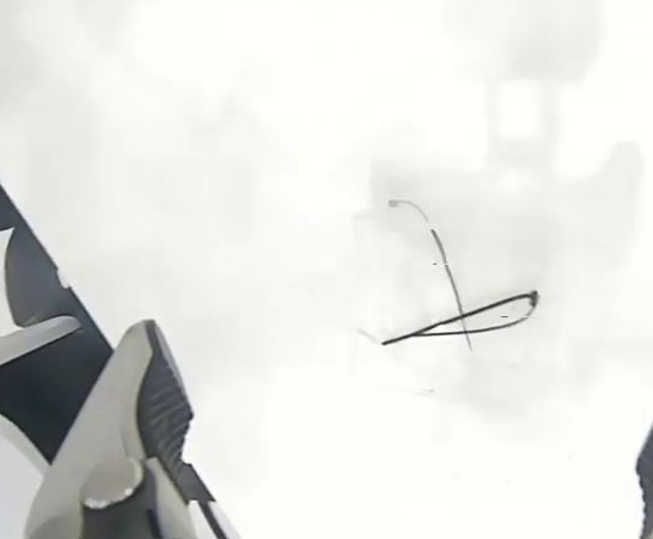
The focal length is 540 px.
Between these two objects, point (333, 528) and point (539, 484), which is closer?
point (539, 484)

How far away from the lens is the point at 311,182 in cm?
29.9

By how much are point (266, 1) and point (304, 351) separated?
195mm

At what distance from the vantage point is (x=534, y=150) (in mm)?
241

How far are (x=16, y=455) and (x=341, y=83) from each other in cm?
36.4

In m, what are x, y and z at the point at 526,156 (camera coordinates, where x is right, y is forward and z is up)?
(0.097, 0.243, 0.054)

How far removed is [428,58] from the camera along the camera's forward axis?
0.817 ft

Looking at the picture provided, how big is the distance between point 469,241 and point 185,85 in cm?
17.6

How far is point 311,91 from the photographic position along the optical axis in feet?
0.921

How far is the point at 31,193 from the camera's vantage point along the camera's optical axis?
15.22 inches

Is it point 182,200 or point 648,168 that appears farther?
point 182,200

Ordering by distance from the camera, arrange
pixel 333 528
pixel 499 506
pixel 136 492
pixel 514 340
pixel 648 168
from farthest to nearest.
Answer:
pixel 333 528 > pixel 499 506 > pixel 514 340 > pixel 648 168 > pixel 136 492

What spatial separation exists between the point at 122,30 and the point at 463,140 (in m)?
0.195

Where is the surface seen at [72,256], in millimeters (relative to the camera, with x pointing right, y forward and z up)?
(-163, 393, 8)

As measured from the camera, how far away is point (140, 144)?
0.338 meters

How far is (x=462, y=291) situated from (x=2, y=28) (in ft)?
0.988

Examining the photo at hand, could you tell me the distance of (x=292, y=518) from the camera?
39.9 cm

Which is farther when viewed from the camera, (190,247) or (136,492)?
(190,247)

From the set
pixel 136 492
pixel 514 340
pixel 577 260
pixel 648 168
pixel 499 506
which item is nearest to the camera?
pixel 136 492

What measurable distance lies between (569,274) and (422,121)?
0.347ft

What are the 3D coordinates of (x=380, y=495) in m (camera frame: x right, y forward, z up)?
(0.040, 0.355, -0.153)

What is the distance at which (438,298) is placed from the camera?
28.8 cm

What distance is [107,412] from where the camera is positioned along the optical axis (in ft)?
0.334
